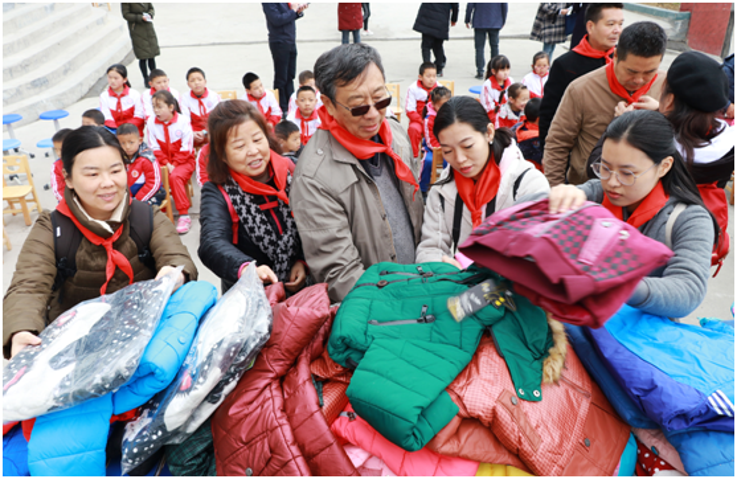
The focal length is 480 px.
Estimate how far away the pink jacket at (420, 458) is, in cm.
114.3
